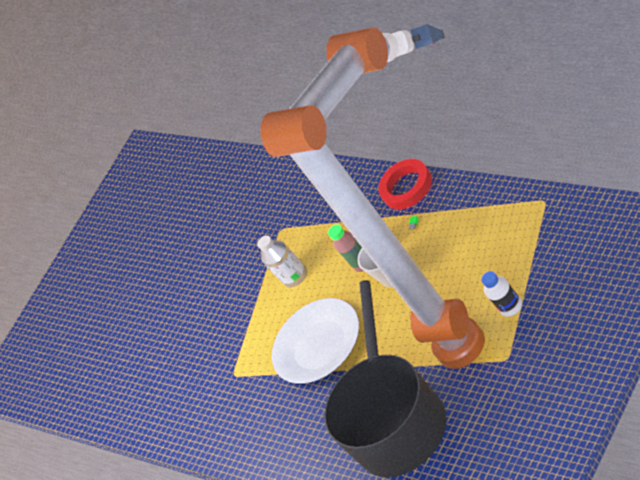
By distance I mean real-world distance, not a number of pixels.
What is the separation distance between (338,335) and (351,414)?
23.7 cm

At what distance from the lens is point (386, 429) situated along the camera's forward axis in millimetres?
3556

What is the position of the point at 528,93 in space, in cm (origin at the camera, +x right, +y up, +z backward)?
(54.1, 38.0, -489.4)

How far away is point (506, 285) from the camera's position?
352.5 centimetres

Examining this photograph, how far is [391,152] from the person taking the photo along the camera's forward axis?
5.033 metres

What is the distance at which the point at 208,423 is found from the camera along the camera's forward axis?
3.816 m

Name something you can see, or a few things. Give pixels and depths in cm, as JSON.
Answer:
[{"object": "plate", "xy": [315, 340], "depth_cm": 379.1}]

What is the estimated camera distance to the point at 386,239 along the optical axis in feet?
10.952

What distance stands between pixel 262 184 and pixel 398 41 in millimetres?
801

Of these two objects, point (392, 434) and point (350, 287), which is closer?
point (392, 434)

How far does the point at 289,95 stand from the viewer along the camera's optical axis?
17.706ft

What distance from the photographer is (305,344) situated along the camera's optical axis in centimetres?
379.9

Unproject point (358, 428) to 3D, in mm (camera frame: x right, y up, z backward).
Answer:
(73, -359, -3593)

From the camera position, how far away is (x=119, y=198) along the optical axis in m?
4.399

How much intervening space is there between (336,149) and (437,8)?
1.669ft

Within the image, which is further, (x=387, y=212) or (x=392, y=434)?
(x=387, y=212)

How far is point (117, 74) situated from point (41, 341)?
5.964ft

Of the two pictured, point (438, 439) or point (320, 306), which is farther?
point (320, 306)
